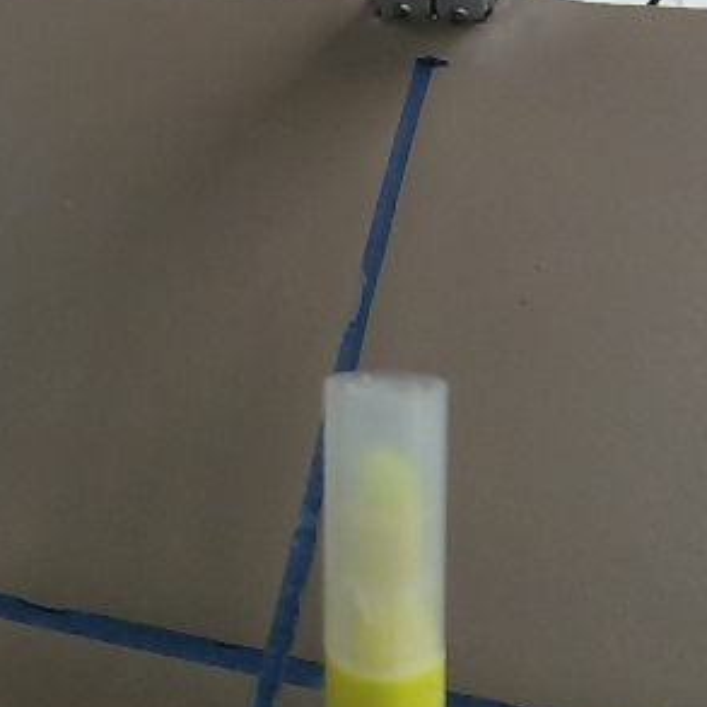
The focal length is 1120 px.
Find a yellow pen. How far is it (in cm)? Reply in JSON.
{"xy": [387, 418], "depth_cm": 14.0}
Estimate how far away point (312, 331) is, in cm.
52.3
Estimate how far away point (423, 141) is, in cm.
58.8
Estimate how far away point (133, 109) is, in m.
0.633
